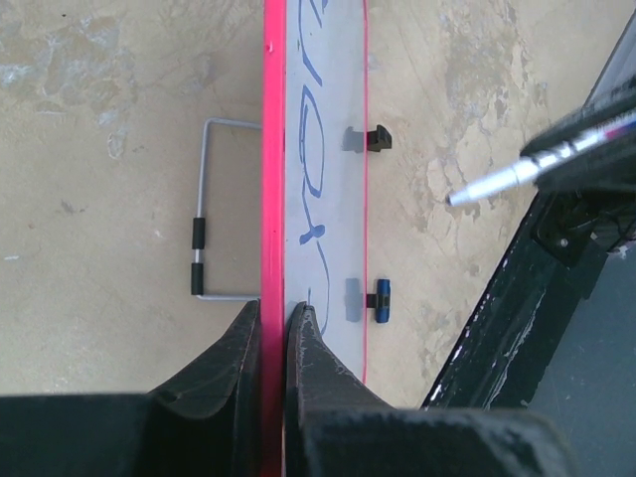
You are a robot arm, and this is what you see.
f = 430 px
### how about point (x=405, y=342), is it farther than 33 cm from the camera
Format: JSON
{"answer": true}

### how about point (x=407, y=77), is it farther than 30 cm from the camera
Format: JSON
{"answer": true}

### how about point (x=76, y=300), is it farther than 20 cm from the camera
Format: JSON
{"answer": true}

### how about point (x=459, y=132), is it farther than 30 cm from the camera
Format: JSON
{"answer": true}

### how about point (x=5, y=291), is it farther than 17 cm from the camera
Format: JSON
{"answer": true}

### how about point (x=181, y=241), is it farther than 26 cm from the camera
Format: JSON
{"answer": true}

